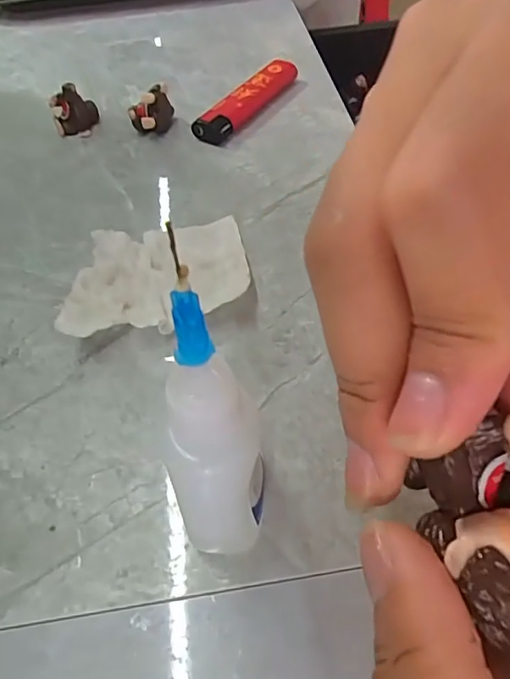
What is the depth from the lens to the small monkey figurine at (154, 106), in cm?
27.6
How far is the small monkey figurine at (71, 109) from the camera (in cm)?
28.3
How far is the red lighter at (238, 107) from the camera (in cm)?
28.7
